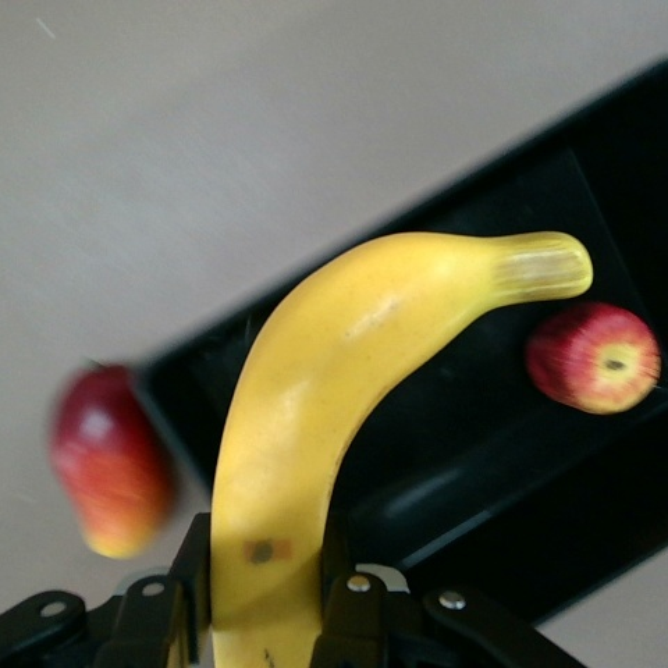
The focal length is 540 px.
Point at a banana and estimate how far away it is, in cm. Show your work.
Location: (370, 316)
Edges: (211, 595), (476, 238)
Span in pixels = √((476 − 211)² + (595 − 238)²) = 445 px
Real span ≈ 11.8 cm
Depth = focal length × real span / span in pixels = 540 × 11.8 / 445 = 14.3 cm
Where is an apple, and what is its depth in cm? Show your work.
Location: (593, 355)
Edges: (576, 408), (610, 305)
Span in pixels = √((610 − 576)² + (408 − 305)²) = 108 px
Real span ≈ 6.9 cm
Depth = focal length × real span / span in pixels = 540 × 6.9 / 108 = 34.5 cm
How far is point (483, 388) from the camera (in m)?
0.388
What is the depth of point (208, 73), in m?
0.340
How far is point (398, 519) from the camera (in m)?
0.391
